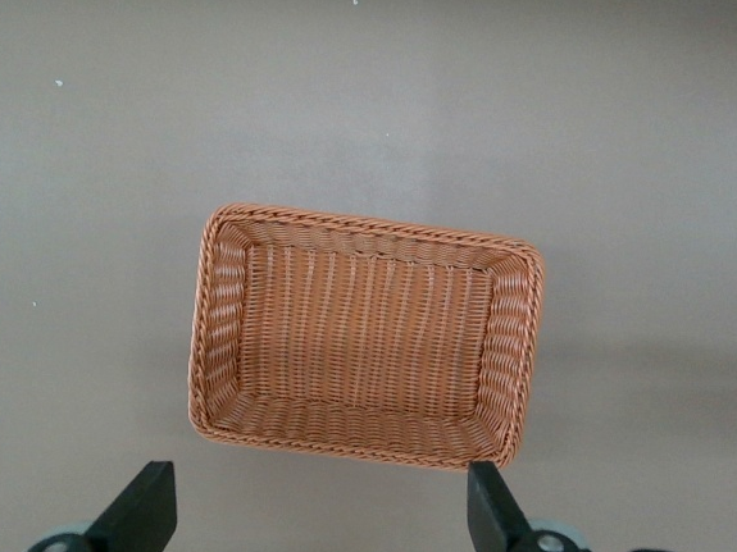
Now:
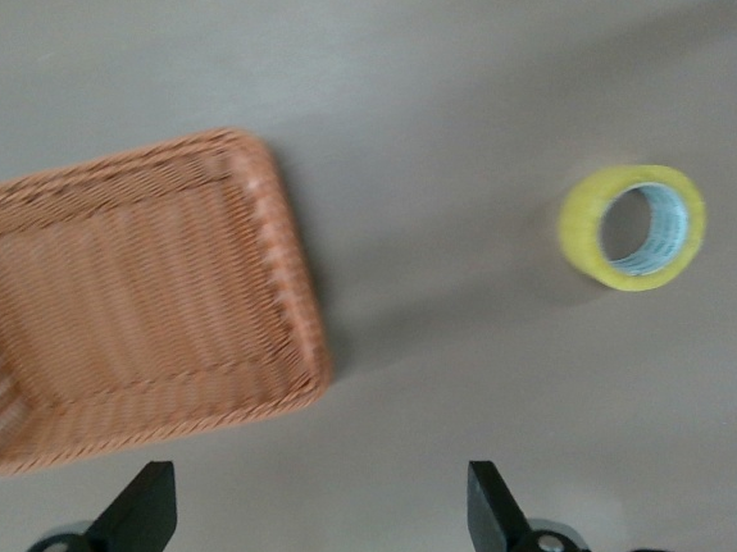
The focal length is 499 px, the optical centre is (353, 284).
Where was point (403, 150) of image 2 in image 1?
[611, 300]
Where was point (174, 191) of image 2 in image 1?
[438, 265]
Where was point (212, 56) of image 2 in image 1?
[504, 183]
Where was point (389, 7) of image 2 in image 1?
[639, 199]
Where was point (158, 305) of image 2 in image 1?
[382, 345]
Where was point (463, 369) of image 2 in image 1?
[591, 486]
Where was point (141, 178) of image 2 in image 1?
[436, 251]
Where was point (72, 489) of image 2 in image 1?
[227, 472]
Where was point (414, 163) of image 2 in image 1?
[616, 312]
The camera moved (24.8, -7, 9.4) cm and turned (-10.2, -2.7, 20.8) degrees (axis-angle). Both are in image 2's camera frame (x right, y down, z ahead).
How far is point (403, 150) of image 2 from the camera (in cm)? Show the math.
In image 1: (611, 300)
Lens distortion: small
Without the rotation = (611, 300) rotated by (10.2, 2.7, -20.8) degrees = (620, 109)
Parallax in x = 620 − 403 = 217 px
Pixels from centre = 620 − 353 = 267 px
Depth = (focal length × move right − pixels from centre × move ahead) ÷ parallax = (499 × 24.8 − 267 × 9.4) ÷ 217 = (12375.2 − 2509.8) ÷ 217 = 9865.4 ÷ 217 = 45.5 cm
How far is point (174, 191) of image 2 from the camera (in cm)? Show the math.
In image 1: (438, 265)
Lens distortion: small
Without the rotation = (438, 265) rotated by (10.2, 2.7, -20.8) degrees = (436, 141)
Parallax in x = 436 − 174 = 262 px
Pixels from centre = 436 − 353 = 83 px
Depth = (focal length × move right − pixels from centre × move ahead) ÷ parallax = (499 × 24.8 − 83 × 9.4) ÷ 262 = (12375.2 − 780.2) ÷ 262 = 11595 ÷ 262 = 44.3 cm
